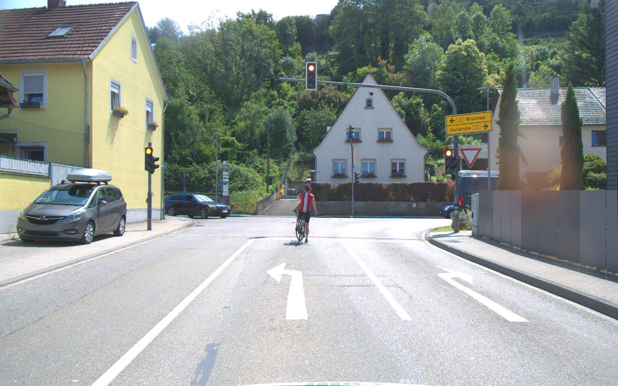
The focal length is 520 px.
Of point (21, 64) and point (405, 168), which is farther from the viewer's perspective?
point (405, 168)

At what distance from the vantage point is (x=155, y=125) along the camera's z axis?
84.8 feet

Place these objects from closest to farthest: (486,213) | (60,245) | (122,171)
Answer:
(60,245), (486,213), (122,171)

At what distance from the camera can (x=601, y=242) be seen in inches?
383

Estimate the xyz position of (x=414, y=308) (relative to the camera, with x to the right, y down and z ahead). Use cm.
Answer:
(131, 148, 676)

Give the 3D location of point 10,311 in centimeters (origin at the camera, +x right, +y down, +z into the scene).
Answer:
(-380, 145, 650)

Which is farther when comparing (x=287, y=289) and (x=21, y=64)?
(x=21, y=64)

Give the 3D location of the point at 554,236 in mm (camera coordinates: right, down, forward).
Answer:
(5346, 982, 11561)

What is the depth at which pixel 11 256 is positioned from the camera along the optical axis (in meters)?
11.6

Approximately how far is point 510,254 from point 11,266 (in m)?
10.6

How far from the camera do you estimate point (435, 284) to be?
8571 millimetres

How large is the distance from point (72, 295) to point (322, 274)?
13.5 ft

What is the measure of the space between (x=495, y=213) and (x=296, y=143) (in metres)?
61.4

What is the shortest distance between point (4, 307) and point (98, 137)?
14.6m

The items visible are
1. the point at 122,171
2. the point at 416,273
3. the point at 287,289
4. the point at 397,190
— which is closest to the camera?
the point at 287,289

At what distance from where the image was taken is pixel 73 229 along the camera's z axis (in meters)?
14.0

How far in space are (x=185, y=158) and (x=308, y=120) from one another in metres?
33.0

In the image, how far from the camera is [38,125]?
794 inches

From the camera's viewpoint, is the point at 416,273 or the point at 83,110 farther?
the point at 83,110

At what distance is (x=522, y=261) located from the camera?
10.8m

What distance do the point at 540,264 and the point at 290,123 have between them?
2268 inches

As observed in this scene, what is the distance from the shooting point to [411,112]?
7506 centimetres

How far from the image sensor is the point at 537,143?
4519 cm
